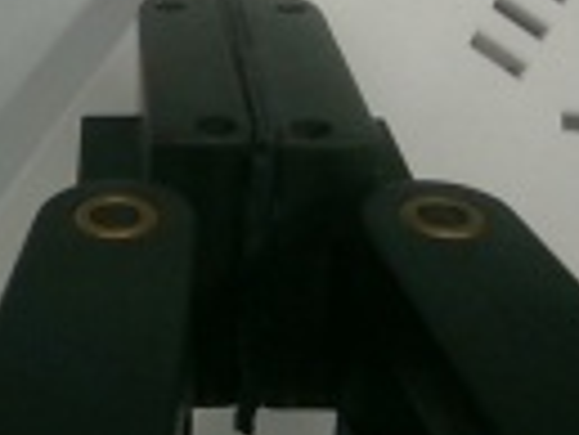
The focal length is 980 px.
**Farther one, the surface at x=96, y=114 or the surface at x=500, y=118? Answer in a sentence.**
I think the surface at x=500, y=118.

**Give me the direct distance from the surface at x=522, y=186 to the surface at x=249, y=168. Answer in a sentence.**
My estimate is 5.3 cm.

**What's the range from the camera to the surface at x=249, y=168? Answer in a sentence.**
I'd say 8.2 cm.

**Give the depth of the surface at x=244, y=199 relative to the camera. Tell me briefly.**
Maybe 8.3 cm.

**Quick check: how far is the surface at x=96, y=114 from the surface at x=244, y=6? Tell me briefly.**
roughly 1.9 cm

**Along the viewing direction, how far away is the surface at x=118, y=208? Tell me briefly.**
About 7.7 cm from the camera.

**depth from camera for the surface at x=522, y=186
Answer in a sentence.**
I'd say 12.4 cm.

